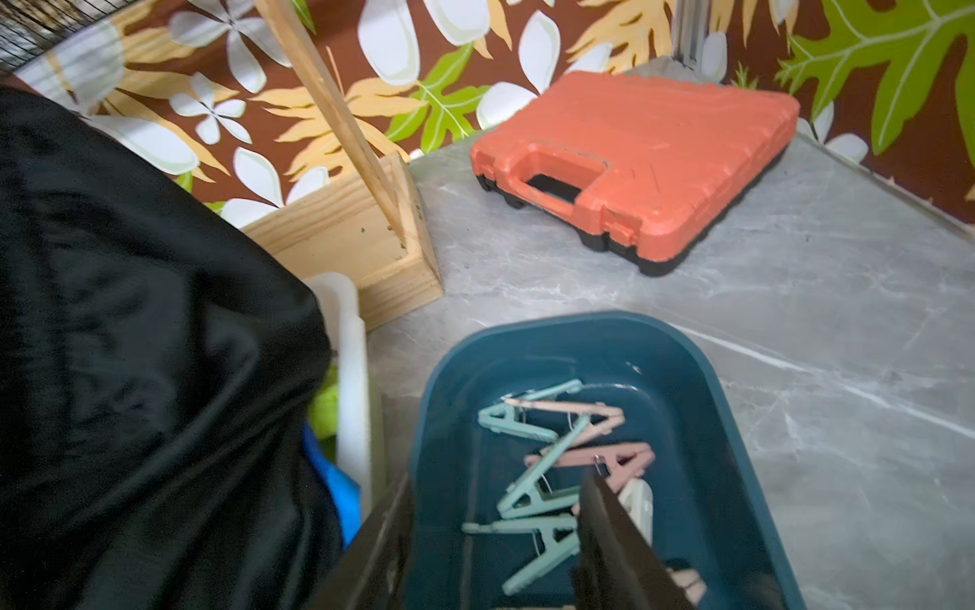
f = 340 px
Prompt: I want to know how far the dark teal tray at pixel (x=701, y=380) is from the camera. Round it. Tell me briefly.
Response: Estimated at 18cm.

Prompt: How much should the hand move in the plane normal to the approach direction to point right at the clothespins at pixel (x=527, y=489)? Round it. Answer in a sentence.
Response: It's 2cm to the right and 10cm down in the gripper's frame.

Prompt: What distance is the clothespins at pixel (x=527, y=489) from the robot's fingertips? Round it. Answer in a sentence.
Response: That's about 13cm.

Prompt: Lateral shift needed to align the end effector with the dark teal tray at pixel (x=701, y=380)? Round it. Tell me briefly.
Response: 11cm to the right.

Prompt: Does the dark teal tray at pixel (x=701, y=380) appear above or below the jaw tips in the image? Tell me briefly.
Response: In the image, the dark teal tray at pixel (x=701, y=380) is above the jaw tips.

